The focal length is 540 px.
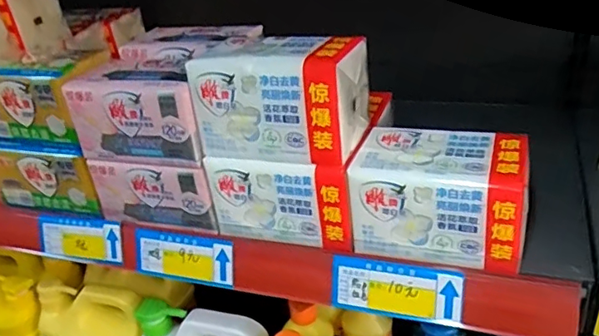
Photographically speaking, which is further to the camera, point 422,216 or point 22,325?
point 22,325

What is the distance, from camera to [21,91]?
421 mm

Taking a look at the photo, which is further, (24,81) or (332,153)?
(24,81)

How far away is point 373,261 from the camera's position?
14.62 inches

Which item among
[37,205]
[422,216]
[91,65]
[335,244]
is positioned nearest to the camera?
[422,216]

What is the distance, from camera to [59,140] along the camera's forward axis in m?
0.433

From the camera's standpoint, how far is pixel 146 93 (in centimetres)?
37.4

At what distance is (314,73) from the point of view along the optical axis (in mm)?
330

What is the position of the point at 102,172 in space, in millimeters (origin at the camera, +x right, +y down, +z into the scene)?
(-155, 4, 425)

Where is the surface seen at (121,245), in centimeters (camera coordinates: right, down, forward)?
(-14.7, 6.5, 44.9)

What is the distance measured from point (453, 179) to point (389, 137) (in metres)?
0.067

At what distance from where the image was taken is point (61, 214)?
1.532ft

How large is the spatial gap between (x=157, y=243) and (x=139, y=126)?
100 millimetres

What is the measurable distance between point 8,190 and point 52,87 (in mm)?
128

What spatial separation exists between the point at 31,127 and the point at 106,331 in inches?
10.66

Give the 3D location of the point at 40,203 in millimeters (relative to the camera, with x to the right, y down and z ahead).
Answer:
(-225, 31, 471)

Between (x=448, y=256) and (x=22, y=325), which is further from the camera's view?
(x=22, y=325)

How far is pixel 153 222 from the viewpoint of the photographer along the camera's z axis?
434mm

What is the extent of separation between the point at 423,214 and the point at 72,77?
27.2cm

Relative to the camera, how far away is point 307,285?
1.409 ft

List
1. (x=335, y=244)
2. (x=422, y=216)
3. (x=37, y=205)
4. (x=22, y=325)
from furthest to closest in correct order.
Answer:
(x=22, y=325) > (x=37, y=205) > (x=335, y=244) > (x=422, y=216)

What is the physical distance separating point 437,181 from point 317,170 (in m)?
0.078

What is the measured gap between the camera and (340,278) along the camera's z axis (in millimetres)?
380
